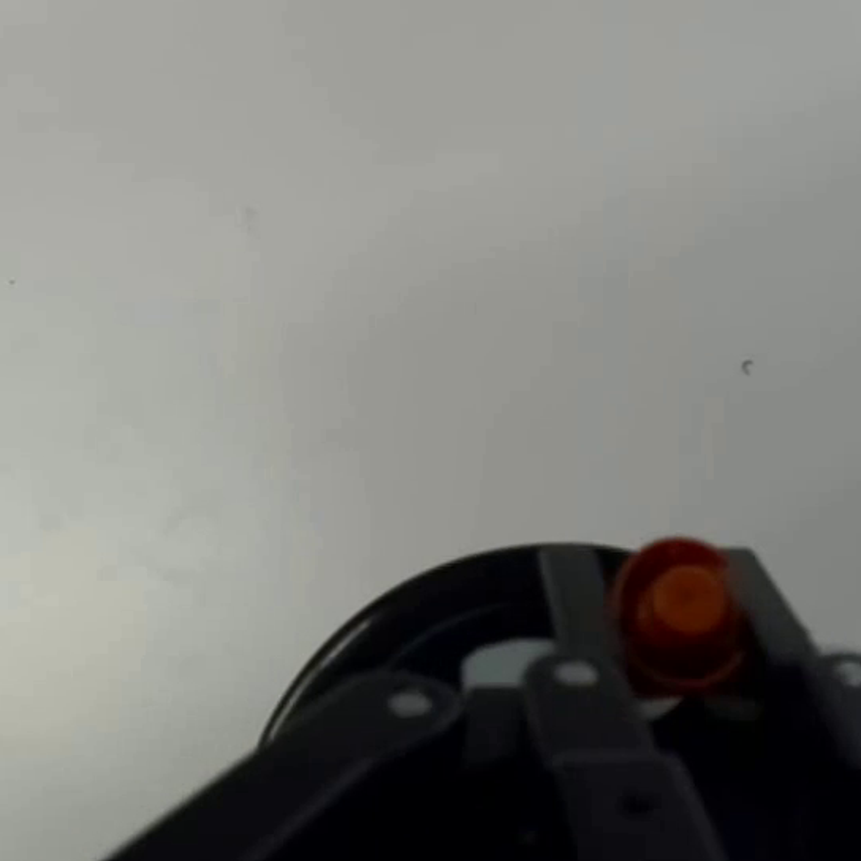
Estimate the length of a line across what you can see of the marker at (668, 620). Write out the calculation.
Real span ≈ 1.5 cm
Opposite edges: (621, 631), (737, 604)
Span in the image = sqrt((737 - 621)^2 + (631 - 604)^2) = 119 px
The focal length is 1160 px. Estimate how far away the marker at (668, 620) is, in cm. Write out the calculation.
Distance = focal length * real span / span in the image = 1160 * 1.5 / 119 = 14.6 cm
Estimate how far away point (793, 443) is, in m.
0.296
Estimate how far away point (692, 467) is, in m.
0.295
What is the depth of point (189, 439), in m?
0.298
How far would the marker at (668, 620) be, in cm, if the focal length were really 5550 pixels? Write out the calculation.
Distance = focal length * real span / span in the image = 5550 * 1.5 / 119 = 70.0 cm
